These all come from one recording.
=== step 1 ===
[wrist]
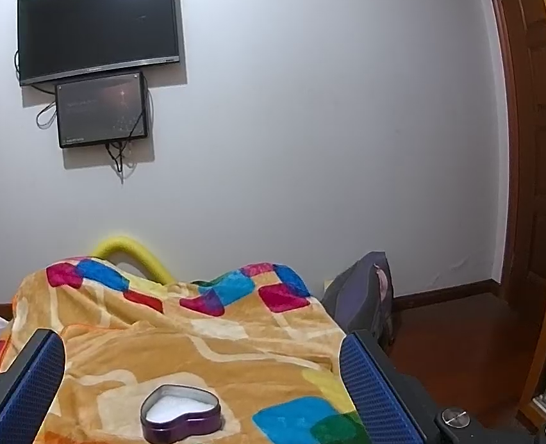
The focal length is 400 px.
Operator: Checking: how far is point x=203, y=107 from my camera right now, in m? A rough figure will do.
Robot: 1.7 m
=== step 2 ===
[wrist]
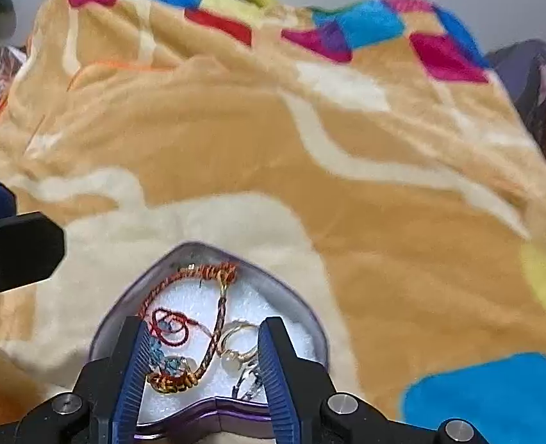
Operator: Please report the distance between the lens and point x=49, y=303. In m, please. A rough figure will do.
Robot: 0.2 m
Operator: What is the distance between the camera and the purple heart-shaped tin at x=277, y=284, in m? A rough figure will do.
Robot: 0.2 m
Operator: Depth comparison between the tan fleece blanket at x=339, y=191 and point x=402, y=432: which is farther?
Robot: the tan fleece blanket at x=339, y=191
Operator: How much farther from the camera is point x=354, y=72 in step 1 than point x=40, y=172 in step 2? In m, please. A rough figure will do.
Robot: 1.5 m
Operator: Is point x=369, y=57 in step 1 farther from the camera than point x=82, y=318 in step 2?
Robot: yes
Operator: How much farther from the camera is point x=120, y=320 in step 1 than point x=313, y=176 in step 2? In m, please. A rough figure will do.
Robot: 0.6 m
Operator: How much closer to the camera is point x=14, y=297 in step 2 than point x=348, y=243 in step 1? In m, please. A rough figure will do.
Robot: 1.7 m
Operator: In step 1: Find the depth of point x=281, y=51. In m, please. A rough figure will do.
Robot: 1.7 m
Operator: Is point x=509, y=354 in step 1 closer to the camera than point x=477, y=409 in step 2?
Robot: no
